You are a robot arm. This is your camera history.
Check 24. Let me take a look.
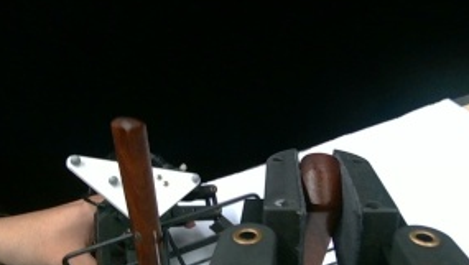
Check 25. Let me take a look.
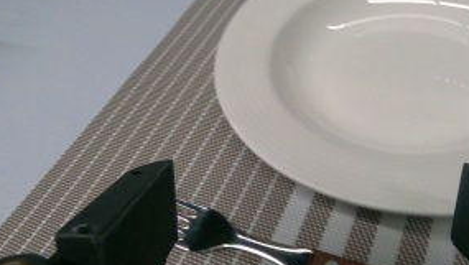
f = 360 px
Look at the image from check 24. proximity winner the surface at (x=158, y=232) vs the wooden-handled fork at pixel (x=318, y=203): the wooden-handled fork at pixel (x=318, y=203)
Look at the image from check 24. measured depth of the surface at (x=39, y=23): 77.1 cm
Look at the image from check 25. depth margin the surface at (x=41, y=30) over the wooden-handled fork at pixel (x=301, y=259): 20.2 cm
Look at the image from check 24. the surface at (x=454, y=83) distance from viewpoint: 111.5 cm
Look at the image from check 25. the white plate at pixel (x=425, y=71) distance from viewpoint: 20.3 cm
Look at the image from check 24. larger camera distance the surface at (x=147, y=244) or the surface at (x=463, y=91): the surface at (x=463, y=91)
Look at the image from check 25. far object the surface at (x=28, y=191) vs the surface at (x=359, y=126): the surface at (x=28, y=191)
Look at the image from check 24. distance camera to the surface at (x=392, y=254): 6.5 cm
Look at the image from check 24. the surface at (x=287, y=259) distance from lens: 7.4 cm
